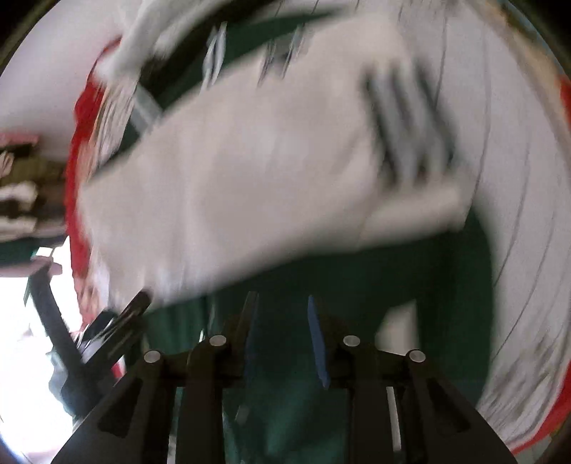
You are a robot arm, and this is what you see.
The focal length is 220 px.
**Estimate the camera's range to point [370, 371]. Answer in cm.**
That's 5.8 centimetres.

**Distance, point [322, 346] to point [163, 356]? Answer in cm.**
Straight line: 6.2 centimetres.

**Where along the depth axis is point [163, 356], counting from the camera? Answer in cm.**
6.4 centimetres.

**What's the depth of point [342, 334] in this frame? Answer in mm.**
Point [342, 334] sits about 83 millimetres away.

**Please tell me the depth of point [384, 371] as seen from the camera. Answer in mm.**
Point [384, 371] sits about 61 millimetres away.

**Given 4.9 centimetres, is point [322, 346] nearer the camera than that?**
No

